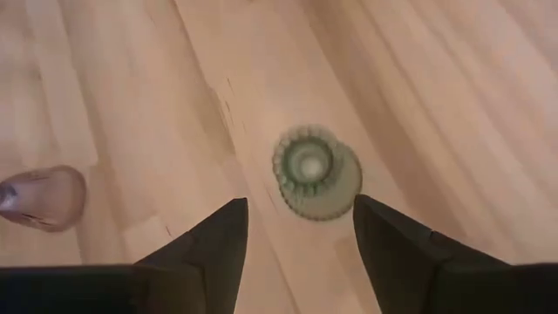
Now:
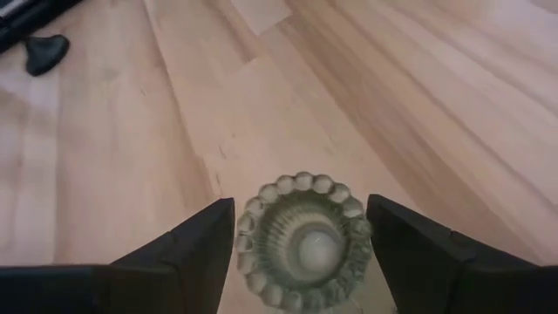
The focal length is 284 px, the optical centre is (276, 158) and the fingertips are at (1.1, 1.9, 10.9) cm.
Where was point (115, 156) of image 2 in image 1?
[134, 79]
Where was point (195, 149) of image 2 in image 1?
[207, 81]
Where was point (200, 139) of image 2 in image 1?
[211, 72]
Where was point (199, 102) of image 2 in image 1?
[207, 37]
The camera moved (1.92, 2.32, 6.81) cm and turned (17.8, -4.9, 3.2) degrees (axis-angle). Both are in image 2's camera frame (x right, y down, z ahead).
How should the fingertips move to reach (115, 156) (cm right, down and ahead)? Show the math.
Match in image 1: (134, 79)
Lens distortion: small
Without the rotation = (134, 79) rotated by (-17.8, 4.9, -3.2) degrees = (166, 177)
Disparity in x = 166 - 115 = 51 px
Pixels from centre = 166 - 276 = -110 px
Depth = (focal length * move right - pixels from centre * move ahead) / disparity = (284 * 1.92 - (-110) * 6.81) / 51 = (545.28 - (-749.1)) / 51 = 1294.38 / 51 = 25.4 cm
Right of the camera ~ -14.6 cm
Down from the camera ~ -0.2 cm
From the fingertips = (right, down, depth) - fingertips = (-14.6, -0.2, 25.4) - (1.1, 1.9, 10.9) = (-15.7, -2.1, 14.5) cm
Between the fingers? no
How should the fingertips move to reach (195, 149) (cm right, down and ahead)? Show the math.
Match in image 1: (207, 81)
Lens distortion: small
Without the rotation = (207, 81) rotated by (-17.8, 4.9, -3.2) degrees = (233, 175)
Disparity in x = 233 - 195 = 38 px
Pixels from centre = 233 - 276 = -43 px
Depth = (focal length * move right - pixels from centre * move ahead) / disparity = (284 * 1.92 - (-43) * 6.81) / 38 = (545.28 - (-292.83)) / 38 = 838.11 / 38 = 22.1 cm
Right of the camera = (x - centre x) * depth / focal length = (195 - 276) * 22.1 / 284 = -6.3 cm
Down from the camera = (y - centre y) * depth / focal length = (149 - 158) * 22.1 / 284 = -0.7 cm
From the fingertips = (right, down, depth) - fingertips = (-6.3, -0.7, 22.1) - (1.1, 1.9, 10.9) = (-7.4, -2.6, 11.2) cm
Between the fingers? no
